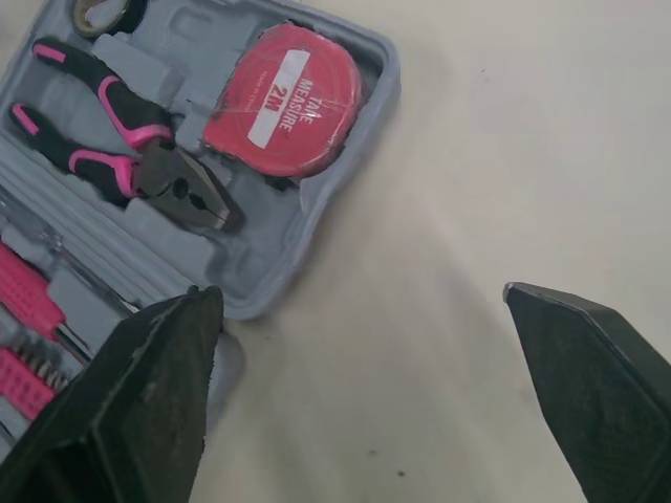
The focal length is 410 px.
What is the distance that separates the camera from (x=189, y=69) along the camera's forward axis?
0.201 m

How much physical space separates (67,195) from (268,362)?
13.0cm

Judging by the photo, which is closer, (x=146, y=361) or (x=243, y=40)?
(x=146, y=361)

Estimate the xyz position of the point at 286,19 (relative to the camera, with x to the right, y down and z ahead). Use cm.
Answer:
(-2.1, -9.9, 17.6)

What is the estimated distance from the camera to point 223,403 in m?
0.169

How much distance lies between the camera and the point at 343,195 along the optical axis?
17.1cm

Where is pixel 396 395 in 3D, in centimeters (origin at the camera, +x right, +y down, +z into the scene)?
(2.3, 5.3, 15.2)

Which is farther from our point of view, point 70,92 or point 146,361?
point 70,92

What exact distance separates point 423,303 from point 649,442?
10.0 centimetres

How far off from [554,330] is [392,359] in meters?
0.083

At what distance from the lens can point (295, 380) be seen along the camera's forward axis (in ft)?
0.542

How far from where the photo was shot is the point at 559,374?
0.077 meters

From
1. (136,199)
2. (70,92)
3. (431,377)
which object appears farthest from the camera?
(70,92)

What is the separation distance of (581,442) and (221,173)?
0.513ft

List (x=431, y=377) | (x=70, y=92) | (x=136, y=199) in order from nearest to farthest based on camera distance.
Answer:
(x=431, y=377), (x=136, y=199), (x=70, y=92)

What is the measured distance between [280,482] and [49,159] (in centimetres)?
18.6

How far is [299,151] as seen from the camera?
0.514 feet

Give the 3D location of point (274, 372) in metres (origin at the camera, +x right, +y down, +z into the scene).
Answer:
(-0.025, 0.049, 0.168)

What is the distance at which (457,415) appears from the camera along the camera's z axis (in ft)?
0.471

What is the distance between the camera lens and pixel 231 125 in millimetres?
169

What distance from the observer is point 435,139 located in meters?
0.164

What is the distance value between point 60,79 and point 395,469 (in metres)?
0.258

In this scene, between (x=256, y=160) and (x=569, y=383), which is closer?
(x=569, y=383)
